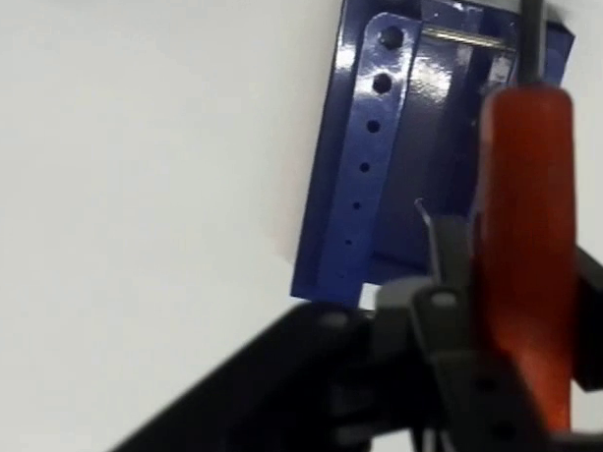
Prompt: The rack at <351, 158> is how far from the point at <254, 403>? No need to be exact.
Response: 32cm

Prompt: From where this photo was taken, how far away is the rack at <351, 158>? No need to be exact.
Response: 41cm

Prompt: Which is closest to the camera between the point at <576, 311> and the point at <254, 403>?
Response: the point at <254, 403>

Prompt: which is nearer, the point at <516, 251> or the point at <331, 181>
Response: the point at <516, 251>

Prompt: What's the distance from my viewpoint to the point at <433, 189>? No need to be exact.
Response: 42cm

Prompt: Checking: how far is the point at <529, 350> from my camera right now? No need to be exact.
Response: 13cm

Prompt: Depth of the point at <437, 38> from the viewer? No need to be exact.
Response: 38cm

